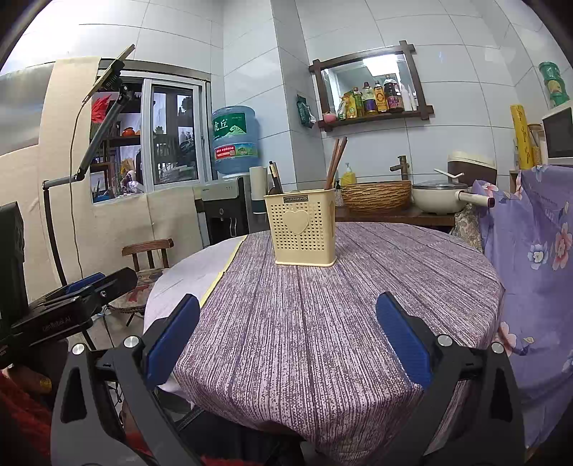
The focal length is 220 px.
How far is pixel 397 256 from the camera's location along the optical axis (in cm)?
43.3

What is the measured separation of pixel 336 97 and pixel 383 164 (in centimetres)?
57.1

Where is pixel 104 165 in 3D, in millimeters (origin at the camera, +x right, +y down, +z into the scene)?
(-986, -356, 845)

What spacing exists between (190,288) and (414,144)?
1348 millimetres

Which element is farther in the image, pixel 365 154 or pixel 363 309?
pixel 365 154

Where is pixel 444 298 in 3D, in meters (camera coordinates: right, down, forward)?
(0.226, 0.095, 0.247)

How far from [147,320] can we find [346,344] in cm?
29.6

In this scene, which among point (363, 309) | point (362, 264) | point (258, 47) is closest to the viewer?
point (363, 309)

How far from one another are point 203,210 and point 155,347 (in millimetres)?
1245

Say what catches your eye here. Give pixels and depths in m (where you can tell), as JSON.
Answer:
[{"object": "utensil holder", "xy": [304, 231], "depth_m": 0.443}, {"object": "red knitted sleeve", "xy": [21, 422]}]

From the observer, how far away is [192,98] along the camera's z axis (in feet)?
3.720

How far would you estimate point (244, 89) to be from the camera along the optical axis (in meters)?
1.199

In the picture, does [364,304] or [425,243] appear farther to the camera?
[425,243]

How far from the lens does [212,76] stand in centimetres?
119.5

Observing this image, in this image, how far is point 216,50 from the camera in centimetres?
117.4

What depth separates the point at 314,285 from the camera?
14.44 inches

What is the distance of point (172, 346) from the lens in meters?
0.076

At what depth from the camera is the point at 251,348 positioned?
0.222m
